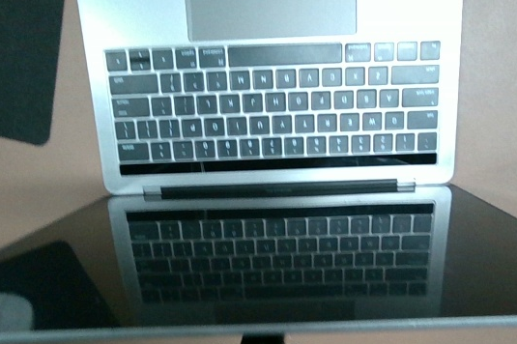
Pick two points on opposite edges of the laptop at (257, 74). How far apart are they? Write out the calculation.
Actual size ≈ 30.3 cm
Edge pixels: (89, 74), (458, 74)
Apparent size = 458 - 89 = 369 px
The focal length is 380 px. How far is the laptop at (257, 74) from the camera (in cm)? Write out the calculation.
Depth = focal length × actual size / apparent size = 380 × 30.3 / 369 = 31.2 cm
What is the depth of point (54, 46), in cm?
30.5
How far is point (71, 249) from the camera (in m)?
0.21
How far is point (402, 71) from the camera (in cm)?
30.5
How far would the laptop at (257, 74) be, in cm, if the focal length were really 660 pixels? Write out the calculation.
Depth = focal length × actual size / apparent size = 660 × 30.3 / 369 = 54.2 cm
